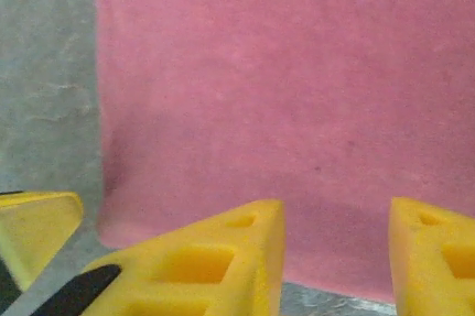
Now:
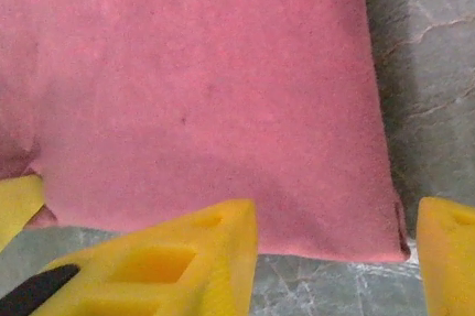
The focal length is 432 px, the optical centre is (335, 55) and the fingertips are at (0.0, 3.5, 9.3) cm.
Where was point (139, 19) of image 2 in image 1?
[276, 71]
